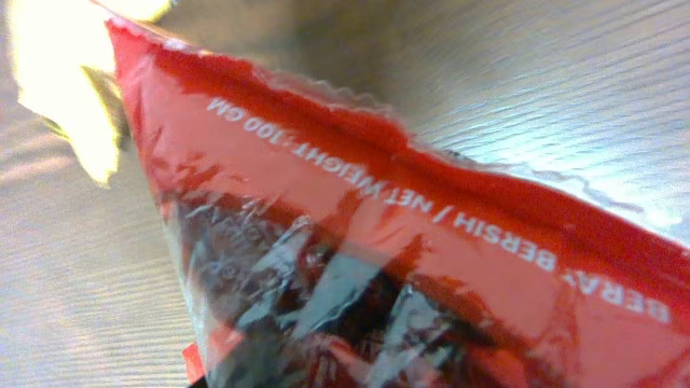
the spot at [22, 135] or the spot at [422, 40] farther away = the spot at [22, 135]
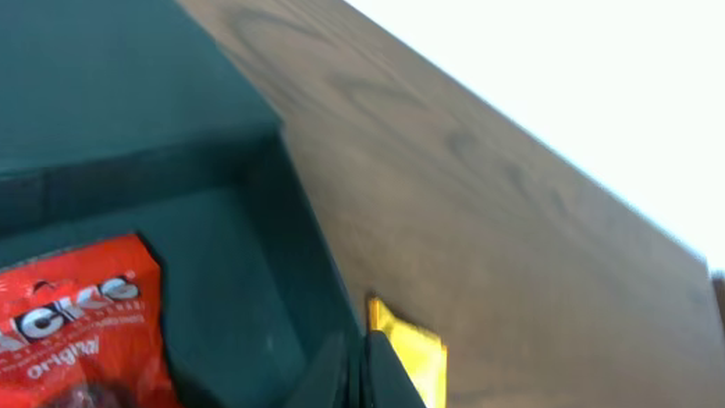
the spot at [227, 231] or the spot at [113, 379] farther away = the spot at [227, 231]
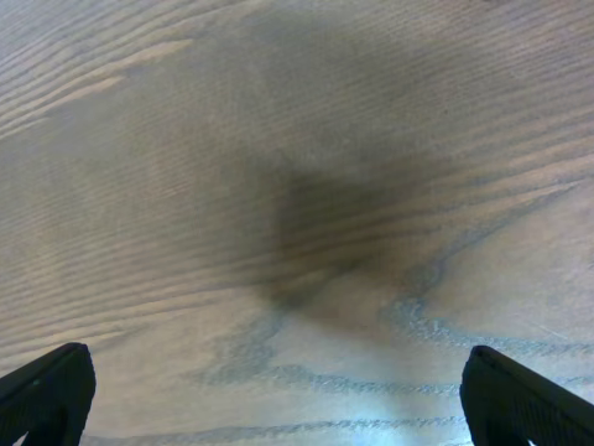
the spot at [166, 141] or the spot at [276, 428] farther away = the spot at [166, 141]
